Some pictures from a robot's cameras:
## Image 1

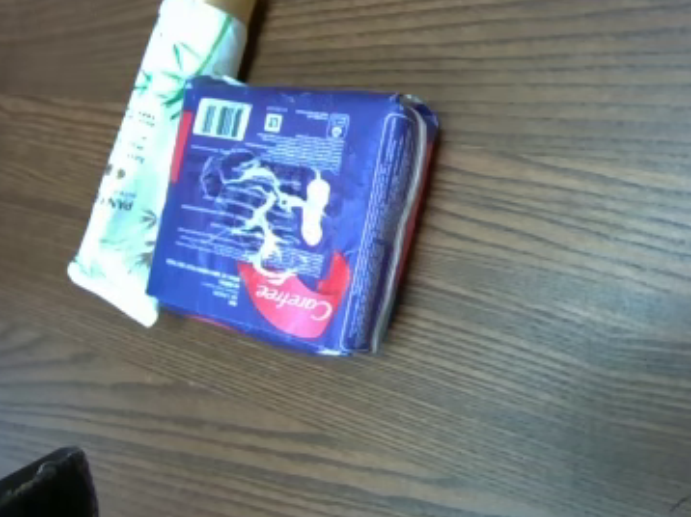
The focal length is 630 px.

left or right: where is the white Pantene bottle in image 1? left
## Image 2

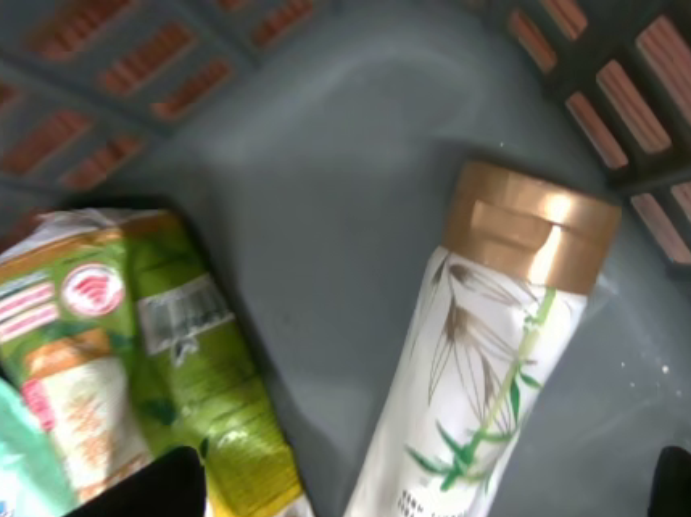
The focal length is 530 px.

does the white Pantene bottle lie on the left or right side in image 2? right
